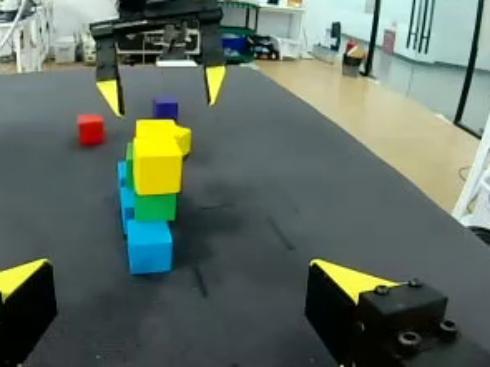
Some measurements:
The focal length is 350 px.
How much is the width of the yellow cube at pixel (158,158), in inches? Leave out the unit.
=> 1.2
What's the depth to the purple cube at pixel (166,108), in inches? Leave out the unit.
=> 19.6
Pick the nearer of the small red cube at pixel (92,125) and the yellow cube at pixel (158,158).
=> yellow cube
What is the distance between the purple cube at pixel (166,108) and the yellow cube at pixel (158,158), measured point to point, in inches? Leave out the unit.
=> 10.9
